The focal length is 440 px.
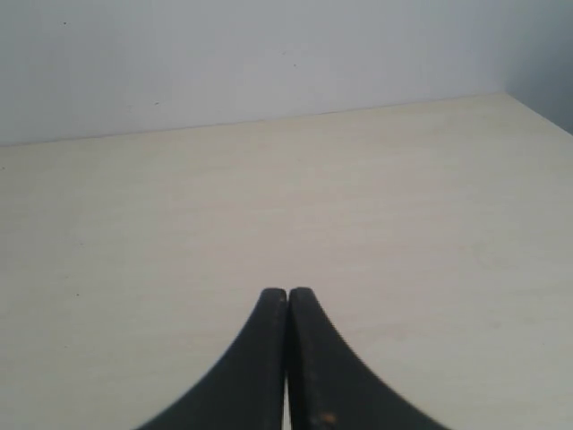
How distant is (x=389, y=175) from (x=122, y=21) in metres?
0.389

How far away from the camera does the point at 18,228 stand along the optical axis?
1.563 ft

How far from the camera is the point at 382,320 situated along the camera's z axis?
34.2 cm

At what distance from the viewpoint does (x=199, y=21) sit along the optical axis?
1.900 feet

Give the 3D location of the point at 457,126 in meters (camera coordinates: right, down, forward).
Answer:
(0.235, -0.098, 0.609)

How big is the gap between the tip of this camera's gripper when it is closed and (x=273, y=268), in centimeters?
28.1

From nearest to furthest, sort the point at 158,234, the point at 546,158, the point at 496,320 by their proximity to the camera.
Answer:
the point at 496,320 → the point at 158,234 → the point at 546,158

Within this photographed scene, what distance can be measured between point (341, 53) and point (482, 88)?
23.4 centimetres

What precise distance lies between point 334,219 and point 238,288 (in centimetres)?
12.8

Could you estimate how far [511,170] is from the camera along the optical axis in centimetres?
50.8

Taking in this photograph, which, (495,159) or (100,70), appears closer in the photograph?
(495,159)

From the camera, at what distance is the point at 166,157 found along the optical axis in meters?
0.591

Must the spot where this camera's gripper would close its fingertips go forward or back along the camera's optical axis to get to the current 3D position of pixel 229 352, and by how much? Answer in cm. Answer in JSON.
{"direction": "back", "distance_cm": 3.6}

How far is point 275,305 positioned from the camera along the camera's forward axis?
10.4 cm

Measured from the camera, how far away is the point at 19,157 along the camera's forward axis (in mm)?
620

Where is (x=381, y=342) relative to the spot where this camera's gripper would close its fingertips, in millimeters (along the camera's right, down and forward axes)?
(71, 74, 205)

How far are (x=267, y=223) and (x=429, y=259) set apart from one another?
0.529 feet

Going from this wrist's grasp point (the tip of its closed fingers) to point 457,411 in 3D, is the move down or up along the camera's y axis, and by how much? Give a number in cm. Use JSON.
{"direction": "down", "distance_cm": 10.2}

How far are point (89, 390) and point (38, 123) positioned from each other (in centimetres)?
46.7

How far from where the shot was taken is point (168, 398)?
0.301m

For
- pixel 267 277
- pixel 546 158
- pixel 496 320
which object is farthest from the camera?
pixel 546 158

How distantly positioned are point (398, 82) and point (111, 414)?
562 mm

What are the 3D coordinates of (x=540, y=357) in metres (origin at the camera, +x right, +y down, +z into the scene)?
(0.176, 0.110, 0.307)

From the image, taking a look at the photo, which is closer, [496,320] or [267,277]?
[496,320]

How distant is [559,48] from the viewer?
658mm

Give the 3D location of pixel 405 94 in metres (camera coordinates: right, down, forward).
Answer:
(0.183, -0.159, 0.676)

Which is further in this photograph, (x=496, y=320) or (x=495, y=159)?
(x=495, y=159)
